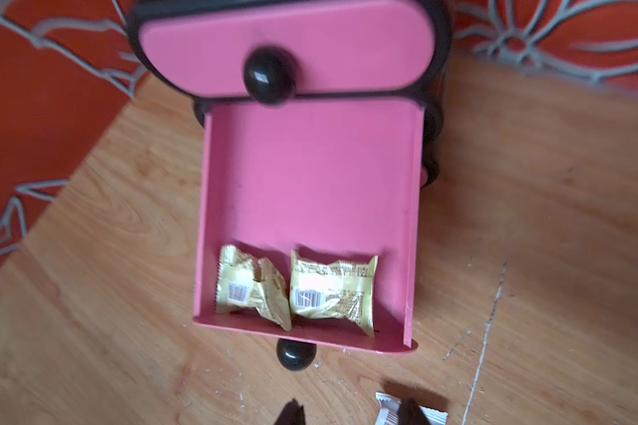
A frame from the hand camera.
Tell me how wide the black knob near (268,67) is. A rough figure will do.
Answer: Around 0.03 metres.
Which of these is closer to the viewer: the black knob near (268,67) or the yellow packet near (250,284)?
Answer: The black knob.
